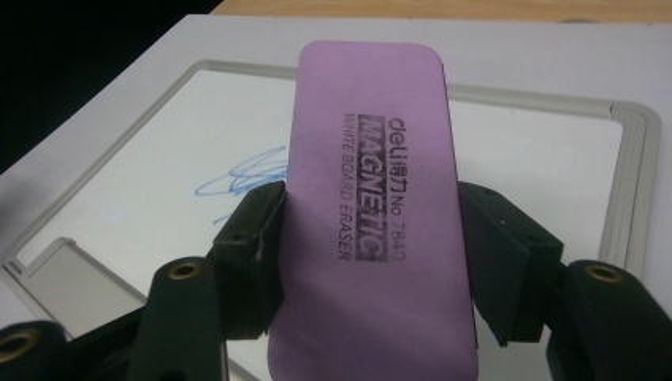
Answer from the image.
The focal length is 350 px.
* **camera-to-pixel (x=227, y=161) distance:** 305 millimeters
* **camera-to-pixel (x=506, y=262) distance:** 71 millimeters
* **camera-to-pixel (x=620, y=265) distance:** 170 millimeters
* **camera-to-pixel (x=229, y=143) distance:** 318 millimeters
* **camera-to-pixel (x=70, y=289) distance:** 265 millimeters
* **camera-to-pixel (x=506, y=91) distance:** 257 millimeters
